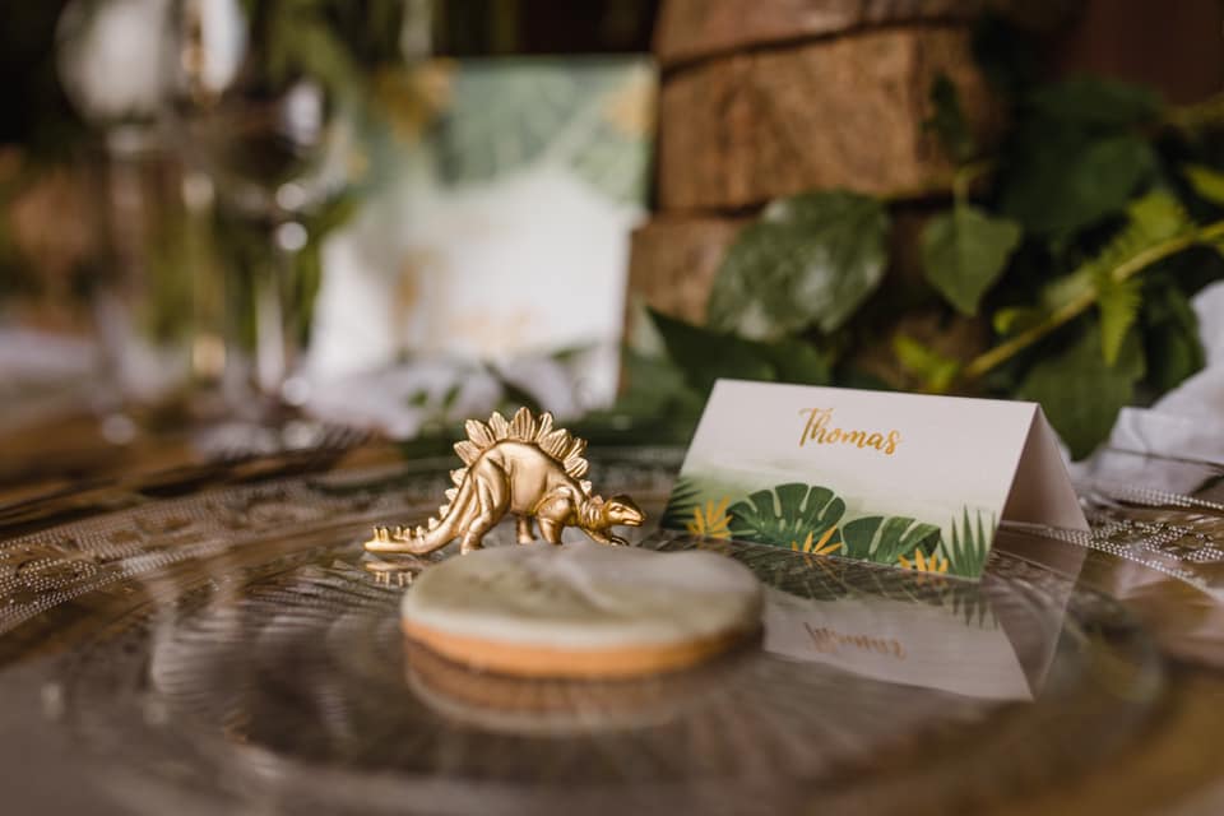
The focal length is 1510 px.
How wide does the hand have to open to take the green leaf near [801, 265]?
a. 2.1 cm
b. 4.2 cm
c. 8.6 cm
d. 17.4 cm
b.
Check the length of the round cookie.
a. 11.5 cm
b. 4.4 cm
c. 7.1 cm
c.
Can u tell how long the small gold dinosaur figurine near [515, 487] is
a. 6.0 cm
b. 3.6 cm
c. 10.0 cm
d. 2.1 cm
a.
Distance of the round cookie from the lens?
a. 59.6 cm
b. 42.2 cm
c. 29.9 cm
c.
